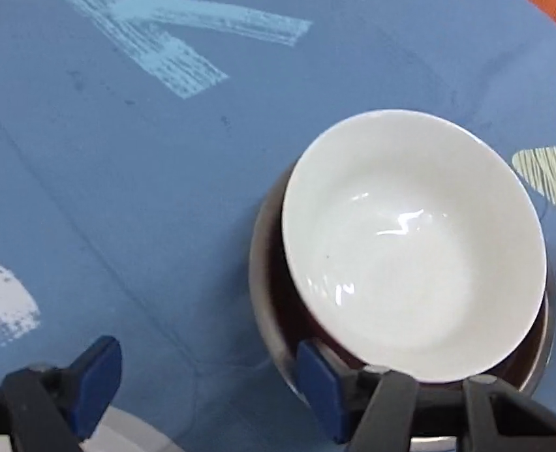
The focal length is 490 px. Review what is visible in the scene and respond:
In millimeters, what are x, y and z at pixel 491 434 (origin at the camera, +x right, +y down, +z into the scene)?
(38, 35, 73)

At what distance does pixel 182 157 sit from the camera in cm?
26.1

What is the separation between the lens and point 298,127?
282 millimetres

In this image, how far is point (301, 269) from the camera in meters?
0.172

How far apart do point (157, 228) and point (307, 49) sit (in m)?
0.163

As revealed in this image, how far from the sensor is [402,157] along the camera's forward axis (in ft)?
0.651

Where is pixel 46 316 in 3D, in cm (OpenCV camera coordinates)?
(-10.9, 4.3, 21.0)

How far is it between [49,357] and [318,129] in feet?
0.634

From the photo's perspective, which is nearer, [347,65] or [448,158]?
[448,158]

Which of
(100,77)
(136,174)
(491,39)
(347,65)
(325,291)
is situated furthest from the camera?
(491,39)

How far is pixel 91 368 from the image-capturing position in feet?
0.354

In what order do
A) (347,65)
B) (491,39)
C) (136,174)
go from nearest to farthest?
(136,174) → (347,65) → (491,39)

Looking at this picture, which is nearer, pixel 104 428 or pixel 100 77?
pixel 104 428

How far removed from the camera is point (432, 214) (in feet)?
0.660

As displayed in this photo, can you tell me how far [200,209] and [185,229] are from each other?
0.014 meters

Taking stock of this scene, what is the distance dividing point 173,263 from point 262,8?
204 millimetres

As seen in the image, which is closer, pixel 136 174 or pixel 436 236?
pixel 436 236

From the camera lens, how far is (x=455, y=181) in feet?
0.654

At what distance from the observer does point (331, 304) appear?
18.2 centimetres

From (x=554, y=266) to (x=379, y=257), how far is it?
156 mm

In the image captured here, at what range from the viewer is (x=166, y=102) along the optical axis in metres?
0.276

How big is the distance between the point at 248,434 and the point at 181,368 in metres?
0.043

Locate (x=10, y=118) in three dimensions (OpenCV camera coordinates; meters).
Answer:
(-0.158, -0.066, 0.256)
